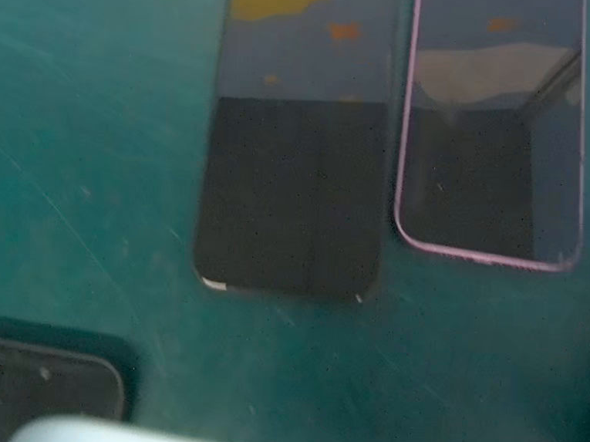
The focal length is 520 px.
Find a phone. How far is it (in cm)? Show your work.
Position in the image: (489, 192)
Endpoints: (408, 78), (583, 95)
Size in the image = √((583 - 408)² + (95 - 78)²) = 176 px
Actual size ≈ 7.4 cm
Distance = focal length · actual size / size in the image = 520 · 7.4 / 176 = 21.9 cm
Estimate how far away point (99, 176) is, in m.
0.204
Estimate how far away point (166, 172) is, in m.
0.205
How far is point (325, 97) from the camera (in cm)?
21.2
